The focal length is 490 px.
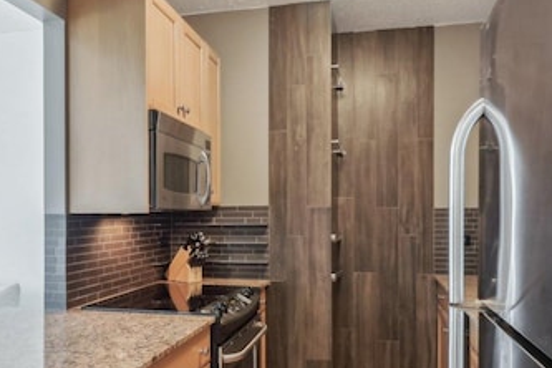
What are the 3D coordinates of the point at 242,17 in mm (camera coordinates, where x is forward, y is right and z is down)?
(3243, -220, -1053)

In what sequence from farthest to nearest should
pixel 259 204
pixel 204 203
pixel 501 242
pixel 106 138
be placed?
pixel 259 204 → pixel 204 203 → pixel 106 138 → pixel 501 242

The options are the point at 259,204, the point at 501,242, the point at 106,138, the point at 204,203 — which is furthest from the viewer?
the point at 259,204

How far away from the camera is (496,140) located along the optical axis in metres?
1.11

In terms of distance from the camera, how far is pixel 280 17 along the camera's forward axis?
3.17m

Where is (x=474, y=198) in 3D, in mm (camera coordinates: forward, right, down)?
(3395, 1337, 106)

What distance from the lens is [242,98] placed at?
321 cm

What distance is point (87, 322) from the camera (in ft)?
5.87

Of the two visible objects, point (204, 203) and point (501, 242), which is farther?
point (204, 203)

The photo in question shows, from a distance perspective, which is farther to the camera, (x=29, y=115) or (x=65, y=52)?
(x=29, y=115)

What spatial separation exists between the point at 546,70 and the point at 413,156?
2.68 m

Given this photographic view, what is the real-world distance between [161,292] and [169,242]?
695 mm

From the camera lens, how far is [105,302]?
2.24 m

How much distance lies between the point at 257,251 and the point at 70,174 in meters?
1.38

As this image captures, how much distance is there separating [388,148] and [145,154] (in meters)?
1.96

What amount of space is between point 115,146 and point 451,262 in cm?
149

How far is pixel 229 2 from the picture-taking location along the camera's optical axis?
313 centimetres

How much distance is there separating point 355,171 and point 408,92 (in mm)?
651

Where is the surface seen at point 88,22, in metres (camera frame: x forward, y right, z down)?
(2.15, -0.81, -0.69)

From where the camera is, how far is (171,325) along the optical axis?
1.73 m

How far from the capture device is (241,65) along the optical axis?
10.6 feet

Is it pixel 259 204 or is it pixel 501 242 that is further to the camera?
pixel 259 204

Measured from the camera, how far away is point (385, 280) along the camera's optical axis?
3.42 m
